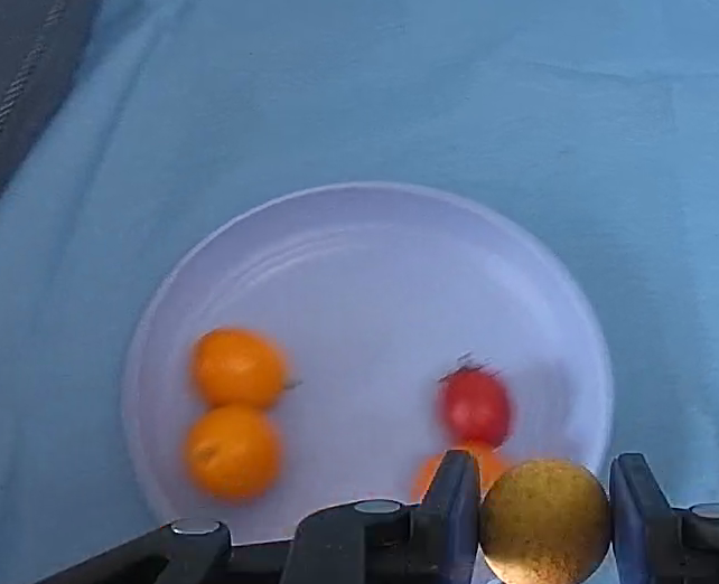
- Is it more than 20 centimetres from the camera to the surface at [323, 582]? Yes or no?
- No.
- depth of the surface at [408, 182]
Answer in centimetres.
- About 40.7 centimetres.
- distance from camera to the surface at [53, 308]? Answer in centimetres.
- About 36.6 centimetres.
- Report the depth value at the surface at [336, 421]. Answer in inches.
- About 13.1 inches.
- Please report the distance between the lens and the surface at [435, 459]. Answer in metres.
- About 0.314 metres.
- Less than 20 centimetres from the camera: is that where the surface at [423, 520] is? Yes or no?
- Yes.
